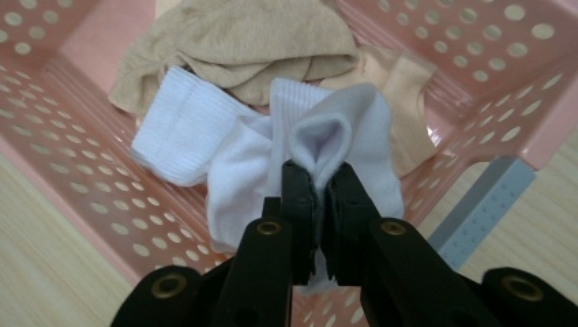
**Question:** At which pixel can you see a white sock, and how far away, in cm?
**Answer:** (239, 164), 15.0 centimeters

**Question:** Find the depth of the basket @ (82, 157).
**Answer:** 17.2 centimeters, roughly.

